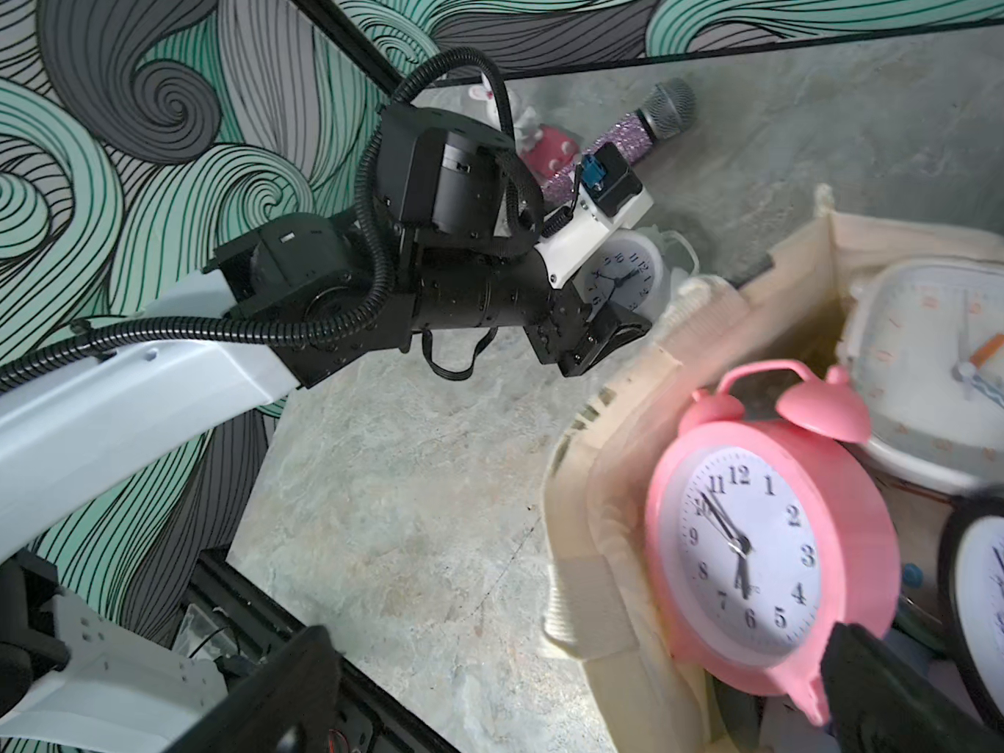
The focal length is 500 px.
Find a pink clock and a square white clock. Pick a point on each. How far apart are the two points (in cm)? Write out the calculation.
Pink clock: at (761, 546), depth ≈ 21.0 cm
Square white clock: at (976, 371), depth ≈ 20.1 cm
Difference across the image ≈ 10.9 cm
Depth difference = 21.0 - 20.1 = 0.9 cm
Distance = √(difference across the image² + depth difference²) = √(10.9² + 0.9²) = 10.9 cm
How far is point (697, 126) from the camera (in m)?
0.527
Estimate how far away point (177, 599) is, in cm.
72.1
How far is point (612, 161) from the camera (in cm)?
34.8
